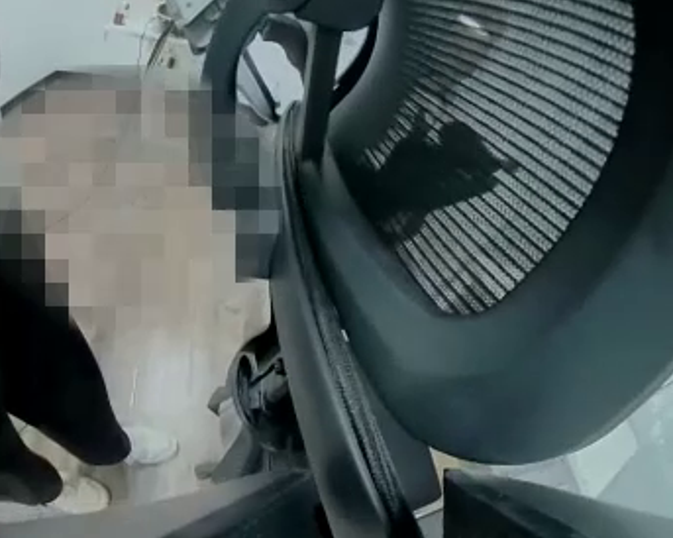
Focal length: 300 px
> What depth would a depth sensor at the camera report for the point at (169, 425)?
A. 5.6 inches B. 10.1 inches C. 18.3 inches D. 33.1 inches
D. 33.1 inches
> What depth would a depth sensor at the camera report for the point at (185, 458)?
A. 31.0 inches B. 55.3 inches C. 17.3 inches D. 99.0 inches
A. 31.0 inches
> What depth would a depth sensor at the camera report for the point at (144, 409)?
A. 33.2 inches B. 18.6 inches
A. 33.2 inches
